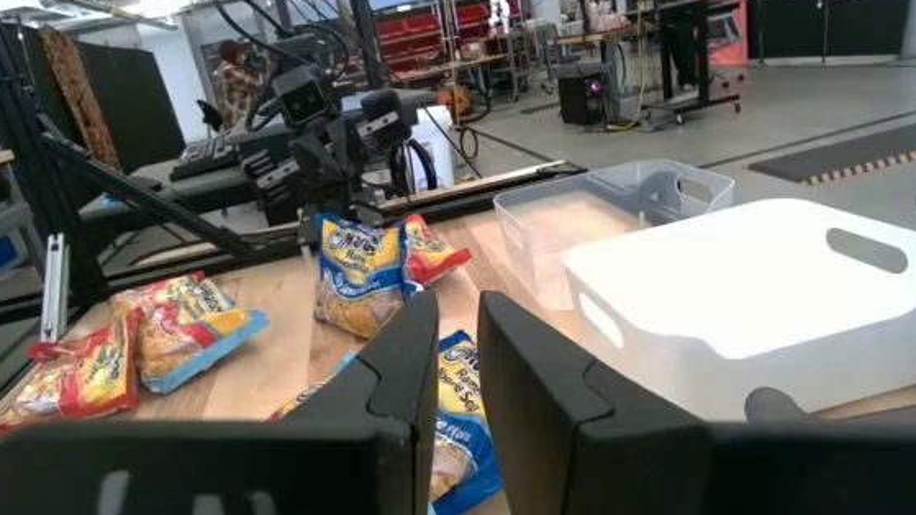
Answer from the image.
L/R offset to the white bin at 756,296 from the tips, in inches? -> Roughly 10.2 in right.
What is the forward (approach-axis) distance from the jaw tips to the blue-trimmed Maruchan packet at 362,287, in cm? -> Something like 36.6 cm.
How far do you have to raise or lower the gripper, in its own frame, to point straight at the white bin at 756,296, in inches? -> It's 5.4 in down.
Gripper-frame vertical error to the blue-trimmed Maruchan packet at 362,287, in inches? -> You'd move 7.2 in down.
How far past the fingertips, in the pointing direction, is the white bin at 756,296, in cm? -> 26.4 cm ahead.
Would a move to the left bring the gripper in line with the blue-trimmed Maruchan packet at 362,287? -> yes
